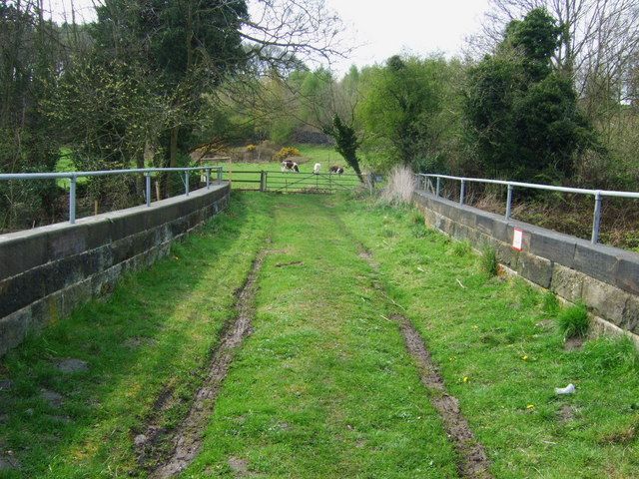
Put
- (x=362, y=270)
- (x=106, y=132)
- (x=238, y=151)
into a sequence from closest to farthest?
(x=362, y=270)
(x=106, y=132)
(x=238, y=151)

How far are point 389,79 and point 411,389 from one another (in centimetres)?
1956

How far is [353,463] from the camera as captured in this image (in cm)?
382

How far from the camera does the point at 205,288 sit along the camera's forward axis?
317 inches

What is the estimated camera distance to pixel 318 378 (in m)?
5.09

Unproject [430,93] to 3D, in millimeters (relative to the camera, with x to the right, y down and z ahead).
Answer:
(4149, -5451, 22734)

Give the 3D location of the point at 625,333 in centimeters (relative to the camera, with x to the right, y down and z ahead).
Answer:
(243, 75, 485)

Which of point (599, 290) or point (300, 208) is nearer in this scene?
point (599, 290)

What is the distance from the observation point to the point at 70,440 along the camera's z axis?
3834mm

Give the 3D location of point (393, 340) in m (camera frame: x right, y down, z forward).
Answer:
(0.76, 1.04, 6.27)

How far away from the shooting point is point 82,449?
12.3 ft

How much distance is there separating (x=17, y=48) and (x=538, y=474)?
54.0 ft

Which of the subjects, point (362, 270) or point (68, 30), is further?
point (68, 30)

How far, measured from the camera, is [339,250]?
11727 mm

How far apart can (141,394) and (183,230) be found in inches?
253

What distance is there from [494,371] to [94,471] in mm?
3294

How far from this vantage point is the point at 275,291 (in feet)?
26.7

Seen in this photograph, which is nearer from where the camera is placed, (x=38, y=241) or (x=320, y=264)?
(x=38, y=241)

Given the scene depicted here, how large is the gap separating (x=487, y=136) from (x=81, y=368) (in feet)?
40.3

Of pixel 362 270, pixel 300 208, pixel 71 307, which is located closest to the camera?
pixel 71 307

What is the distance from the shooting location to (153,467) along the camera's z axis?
12.3 ft

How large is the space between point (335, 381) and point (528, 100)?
11.2 metres

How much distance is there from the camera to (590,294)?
5551 millimetres
